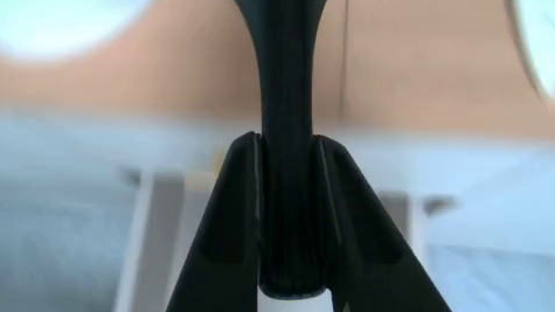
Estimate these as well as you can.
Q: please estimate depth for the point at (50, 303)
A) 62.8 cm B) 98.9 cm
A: B
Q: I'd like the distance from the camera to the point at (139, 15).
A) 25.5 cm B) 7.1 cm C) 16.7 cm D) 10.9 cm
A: A
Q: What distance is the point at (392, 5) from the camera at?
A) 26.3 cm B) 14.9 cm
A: A
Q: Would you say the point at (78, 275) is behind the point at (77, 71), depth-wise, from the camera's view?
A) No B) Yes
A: B
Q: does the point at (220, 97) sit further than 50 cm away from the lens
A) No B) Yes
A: A
